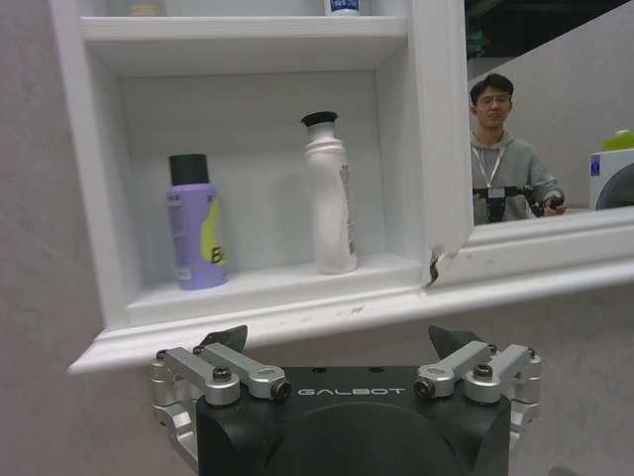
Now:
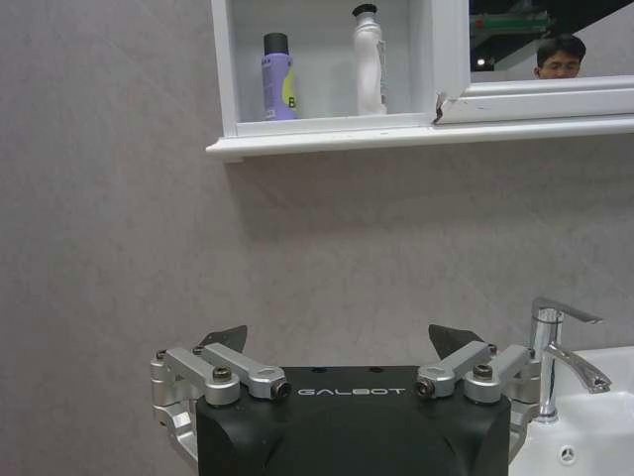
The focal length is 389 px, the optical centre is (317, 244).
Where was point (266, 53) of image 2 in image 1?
[174, 182]
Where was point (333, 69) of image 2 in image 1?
[276, 185]
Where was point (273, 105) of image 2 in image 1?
[188, 262]
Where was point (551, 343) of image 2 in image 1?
out of view
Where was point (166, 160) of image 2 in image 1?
[30, 327]
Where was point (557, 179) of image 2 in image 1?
[561, 304]
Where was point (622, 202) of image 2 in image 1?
[632, 323]
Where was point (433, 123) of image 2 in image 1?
[425, 287]
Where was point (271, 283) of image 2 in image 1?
out of view
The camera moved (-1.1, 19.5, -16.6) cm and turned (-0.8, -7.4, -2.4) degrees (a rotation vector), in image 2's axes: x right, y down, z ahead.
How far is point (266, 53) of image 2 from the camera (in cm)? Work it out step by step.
In image 1: (174, 182)
Lens distortion: small
With the camera's turn undone = (174, 182) rotated by (0.8, 7.4, 2.4) degrees = (231, 174)
Shift in y = 174 - 53 = 121 px
Pixels from centre = 174 - 244 = -70 px
Depth = (focal length × move down - pixels from centre × move ahead) / shift = (389 × 19.5 - (-70) × (-16.6)) / 121 = (7585.5 - 1162) / 121 = 6423.5 / 121 = 53.1 cm
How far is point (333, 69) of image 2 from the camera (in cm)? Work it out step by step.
In image 1: (276, 185)
Lens distortion: small
With the camera's turn undone = (276, 185) rotated by (0.8, 7.4, 2.4) degrees = (329, 179)
Shift in y = 179 - 69 = 110 px
Pixels from centre = 179 - 244 = -65 px
Depth = (focal length × move down - pixels from centre × move ahead) / shift = (389 × 19.5 - (-65) × (-16.6)) / 110 = (7585.5 - 1079) / 110 = 6506.5 / 110 = 59.1 cm
